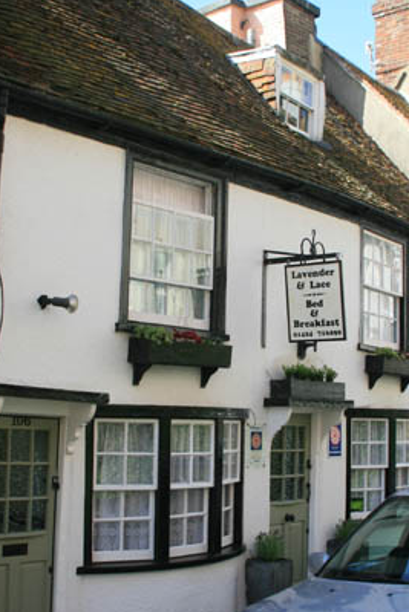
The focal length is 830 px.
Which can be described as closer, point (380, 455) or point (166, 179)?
point (166, 179)

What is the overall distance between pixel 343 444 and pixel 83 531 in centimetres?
442

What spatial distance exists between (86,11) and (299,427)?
5.80m

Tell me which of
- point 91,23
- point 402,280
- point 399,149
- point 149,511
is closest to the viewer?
point 149,511

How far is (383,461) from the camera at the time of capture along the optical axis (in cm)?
1162

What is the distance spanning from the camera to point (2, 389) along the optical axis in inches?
267

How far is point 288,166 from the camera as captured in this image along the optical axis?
1032 centimetres

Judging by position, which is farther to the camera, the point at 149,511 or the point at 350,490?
the point at 350,490

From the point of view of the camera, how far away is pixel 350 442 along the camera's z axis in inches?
434

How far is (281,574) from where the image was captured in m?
8.95

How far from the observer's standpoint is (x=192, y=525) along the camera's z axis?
8670 millimetres

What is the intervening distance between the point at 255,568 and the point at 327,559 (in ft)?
10.7

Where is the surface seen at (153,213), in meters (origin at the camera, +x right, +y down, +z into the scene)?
(-0.52, -0.96, 8.70)

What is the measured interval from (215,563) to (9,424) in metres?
2.79

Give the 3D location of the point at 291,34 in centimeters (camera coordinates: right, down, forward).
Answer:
(153, -471, 1464)

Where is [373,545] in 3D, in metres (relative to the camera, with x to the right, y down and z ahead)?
(1.16, 1.65, 5.62)

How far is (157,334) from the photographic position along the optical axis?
8.09 m

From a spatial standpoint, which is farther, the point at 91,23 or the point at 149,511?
the point at 91,23

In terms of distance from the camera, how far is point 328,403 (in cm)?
994

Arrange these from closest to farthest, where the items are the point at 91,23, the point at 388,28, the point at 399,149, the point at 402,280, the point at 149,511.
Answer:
the point at 149,511 < the point at 91,23 < the point at 402,280 < the point at 399,149 < the point at 388,28

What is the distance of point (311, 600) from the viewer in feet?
16.3

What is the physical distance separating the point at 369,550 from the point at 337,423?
506 cm

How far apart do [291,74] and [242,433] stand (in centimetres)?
609
